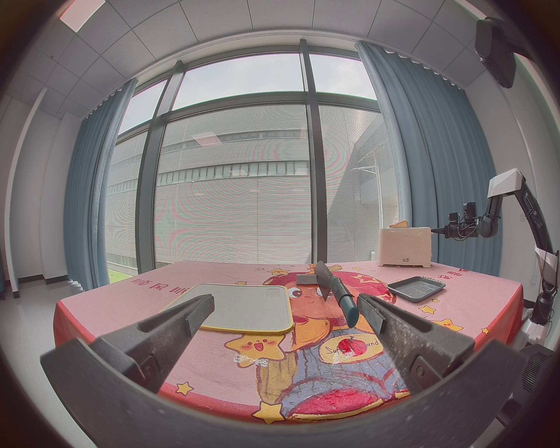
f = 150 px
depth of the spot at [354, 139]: 101cm
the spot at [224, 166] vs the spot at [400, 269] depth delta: 59cm
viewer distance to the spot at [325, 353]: 15cm
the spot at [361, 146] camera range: 101cm
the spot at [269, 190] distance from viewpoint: 105cm
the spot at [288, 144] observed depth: 105cm
